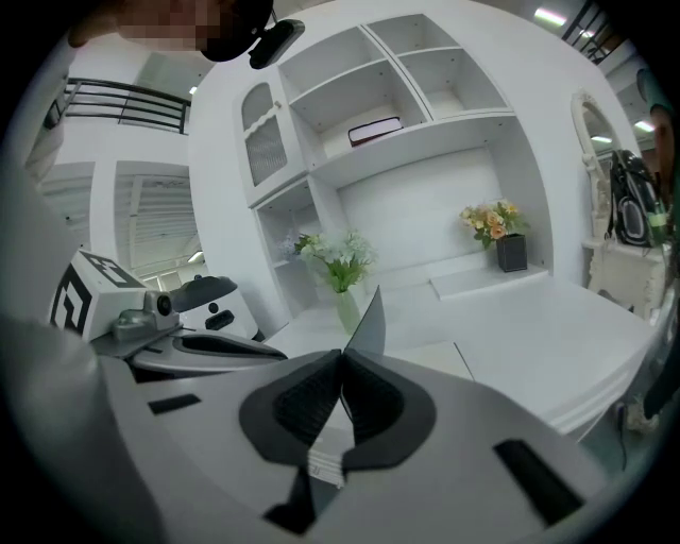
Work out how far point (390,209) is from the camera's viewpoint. 65.0 cm
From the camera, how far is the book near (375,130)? 36.8 cm
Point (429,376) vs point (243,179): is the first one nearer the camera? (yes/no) yes
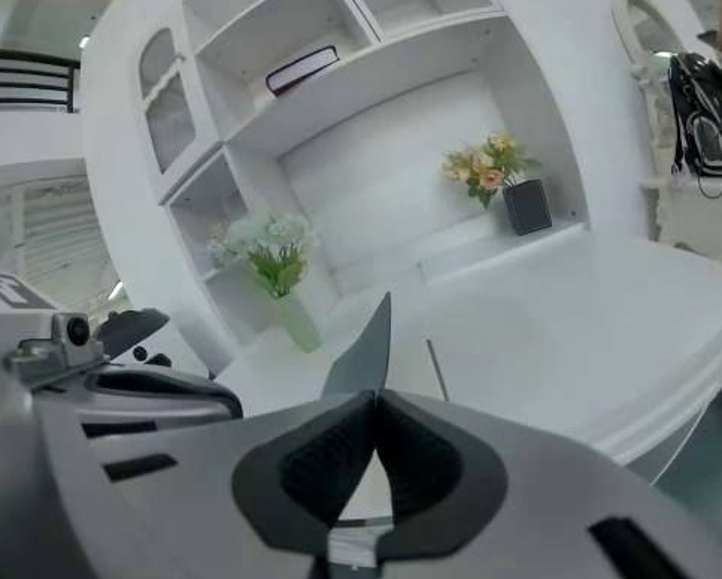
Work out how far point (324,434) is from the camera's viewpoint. 7.0 cm
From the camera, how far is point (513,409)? 16.3 cm
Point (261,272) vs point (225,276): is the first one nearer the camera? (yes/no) yes
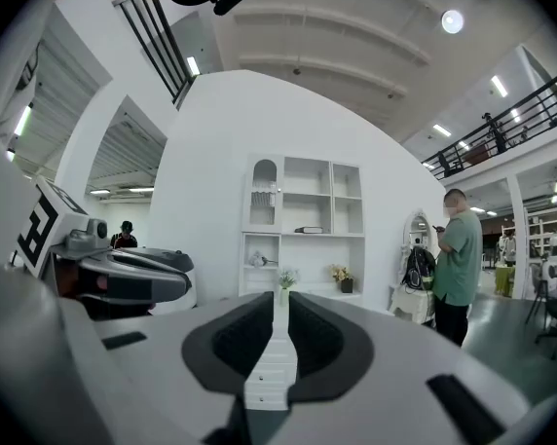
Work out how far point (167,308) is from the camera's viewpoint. 71.2 cm
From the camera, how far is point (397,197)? 147.3 cm
